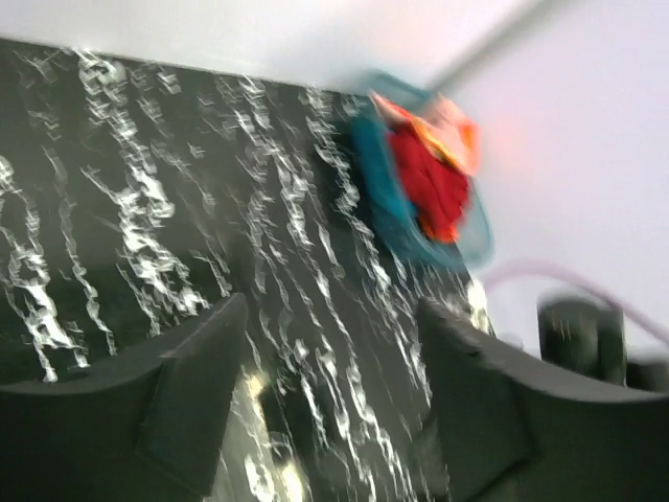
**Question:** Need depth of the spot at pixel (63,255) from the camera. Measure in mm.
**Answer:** 382 millimeters.

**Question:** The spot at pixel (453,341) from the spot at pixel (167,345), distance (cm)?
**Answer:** 7.1 centimeters.

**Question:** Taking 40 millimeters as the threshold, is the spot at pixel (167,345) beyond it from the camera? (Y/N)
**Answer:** Y.

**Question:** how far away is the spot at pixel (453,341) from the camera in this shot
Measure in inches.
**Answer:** 4.2 inches.

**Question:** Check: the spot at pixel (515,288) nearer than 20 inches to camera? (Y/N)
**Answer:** N.

